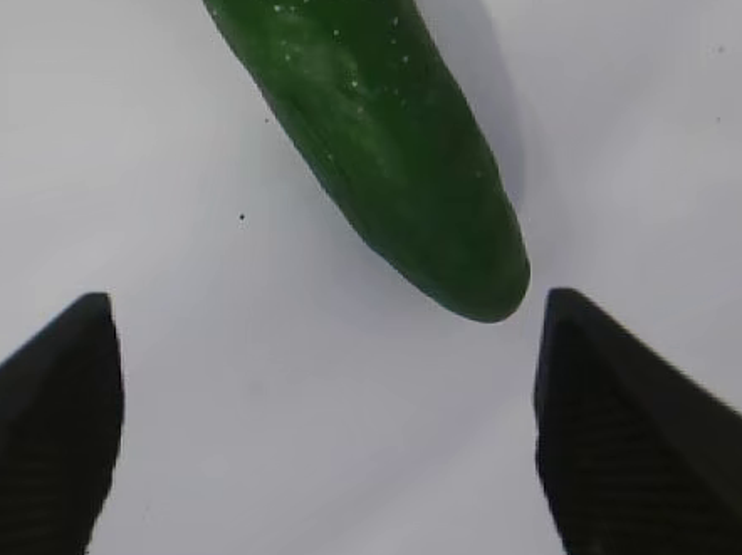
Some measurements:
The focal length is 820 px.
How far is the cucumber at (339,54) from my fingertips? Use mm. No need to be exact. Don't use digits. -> One hundred seven millimetres
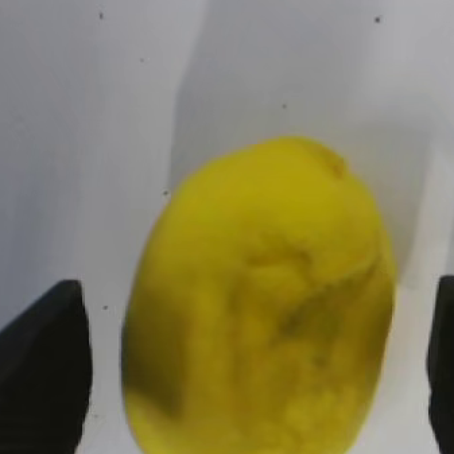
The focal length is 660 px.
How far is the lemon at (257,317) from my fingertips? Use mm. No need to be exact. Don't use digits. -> Nine millimetres
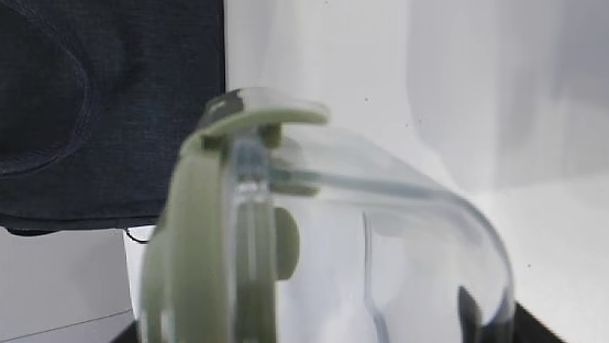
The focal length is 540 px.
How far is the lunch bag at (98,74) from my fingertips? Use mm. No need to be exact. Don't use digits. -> Three hundred forty millimetres
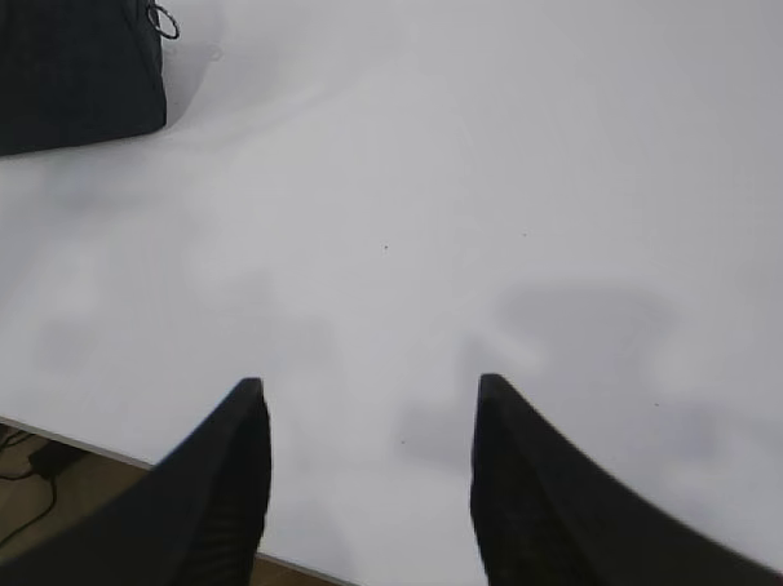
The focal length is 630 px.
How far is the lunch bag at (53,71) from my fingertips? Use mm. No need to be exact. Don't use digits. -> Four hundred sixteen millimetres
